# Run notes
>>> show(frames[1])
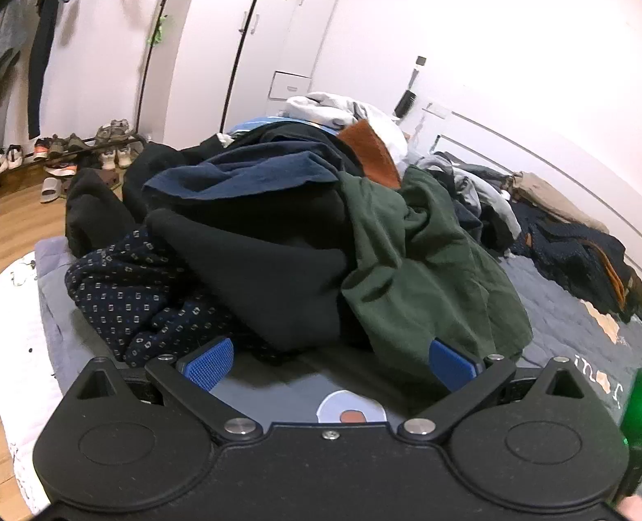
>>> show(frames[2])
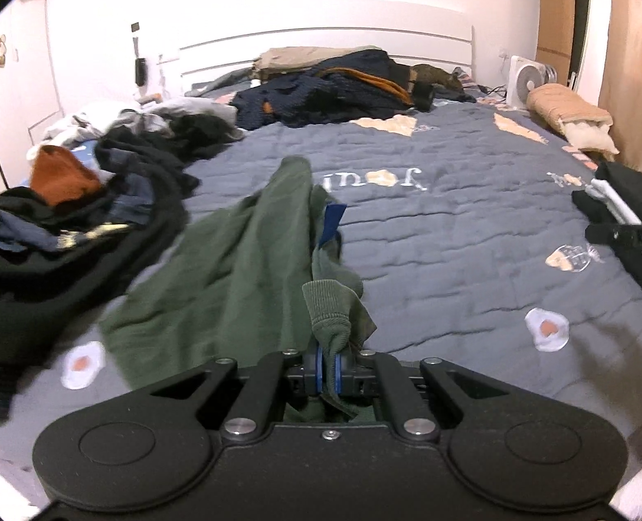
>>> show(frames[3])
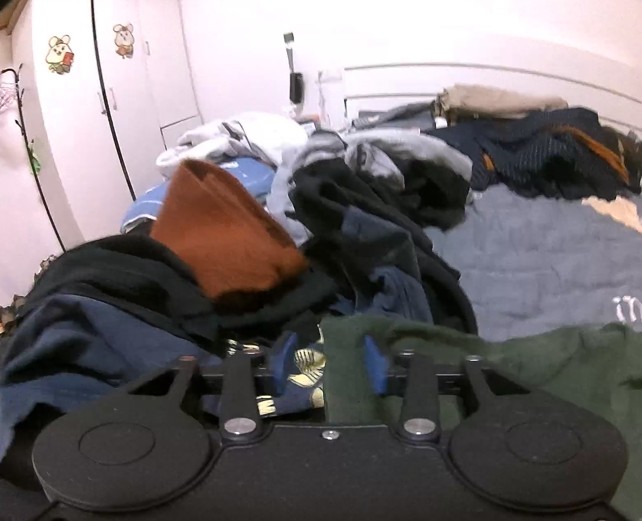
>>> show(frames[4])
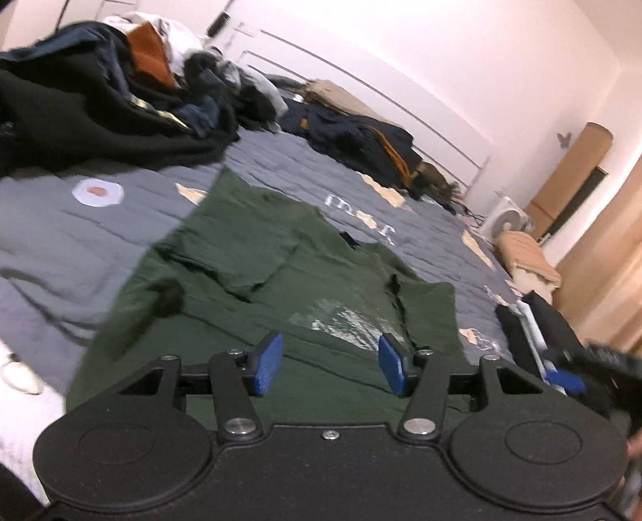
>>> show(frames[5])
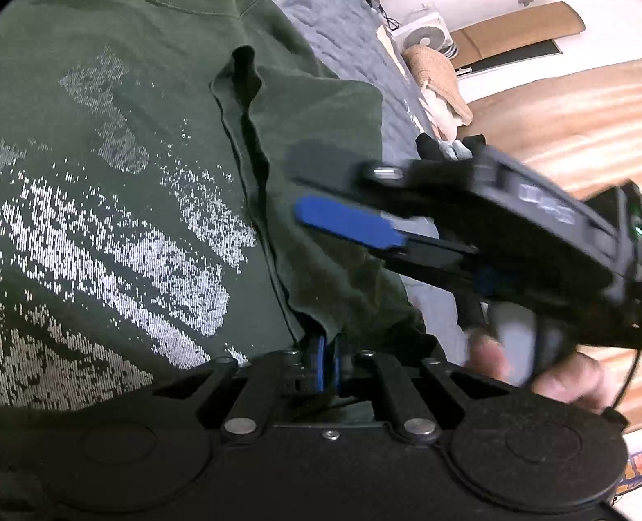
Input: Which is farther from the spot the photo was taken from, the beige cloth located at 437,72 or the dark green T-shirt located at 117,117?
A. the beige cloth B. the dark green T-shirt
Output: A.
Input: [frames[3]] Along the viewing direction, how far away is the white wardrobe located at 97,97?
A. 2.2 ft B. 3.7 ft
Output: B.
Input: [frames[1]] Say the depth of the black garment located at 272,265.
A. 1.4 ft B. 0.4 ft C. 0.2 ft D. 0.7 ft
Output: D.
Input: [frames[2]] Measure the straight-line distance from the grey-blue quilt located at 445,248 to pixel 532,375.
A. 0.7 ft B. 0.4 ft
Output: A.
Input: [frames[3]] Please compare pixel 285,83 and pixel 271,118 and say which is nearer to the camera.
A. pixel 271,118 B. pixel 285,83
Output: A.
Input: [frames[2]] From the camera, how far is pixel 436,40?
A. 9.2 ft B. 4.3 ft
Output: B.
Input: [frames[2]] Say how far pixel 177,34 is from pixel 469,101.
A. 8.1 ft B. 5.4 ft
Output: B.
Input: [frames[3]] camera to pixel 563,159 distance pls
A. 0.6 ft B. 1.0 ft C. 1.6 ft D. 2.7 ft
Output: C.
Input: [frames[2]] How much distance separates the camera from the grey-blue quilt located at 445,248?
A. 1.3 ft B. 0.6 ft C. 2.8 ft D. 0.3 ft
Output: A.
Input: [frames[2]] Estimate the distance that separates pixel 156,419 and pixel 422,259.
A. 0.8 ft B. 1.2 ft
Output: B.
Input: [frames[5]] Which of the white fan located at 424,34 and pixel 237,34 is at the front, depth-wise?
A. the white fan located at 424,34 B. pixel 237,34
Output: B.
